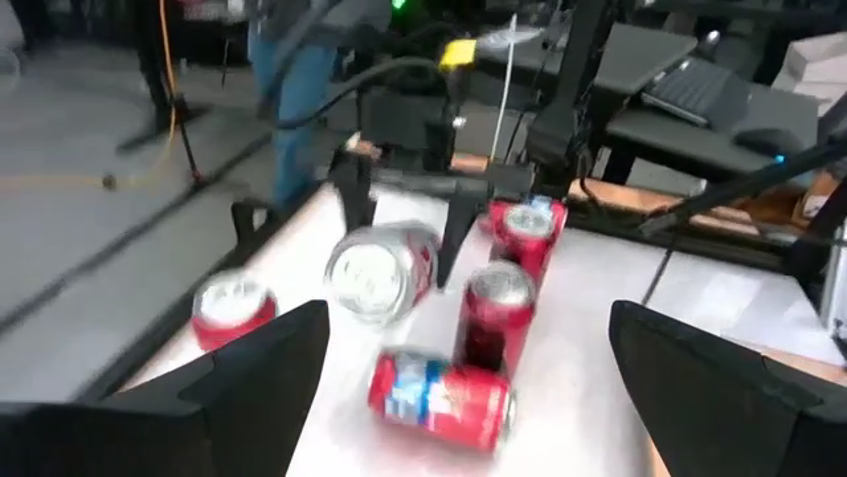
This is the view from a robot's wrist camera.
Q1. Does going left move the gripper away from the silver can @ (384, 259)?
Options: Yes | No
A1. No

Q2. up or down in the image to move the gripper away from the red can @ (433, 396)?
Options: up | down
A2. up

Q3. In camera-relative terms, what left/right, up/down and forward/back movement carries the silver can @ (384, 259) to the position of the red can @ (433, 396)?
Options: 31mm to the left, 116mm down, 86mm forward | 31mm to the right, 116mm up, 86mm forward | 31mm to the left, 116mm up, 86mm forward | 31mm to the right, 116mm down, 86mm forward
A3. 31mm to the right, 116mm down, 86mm forward

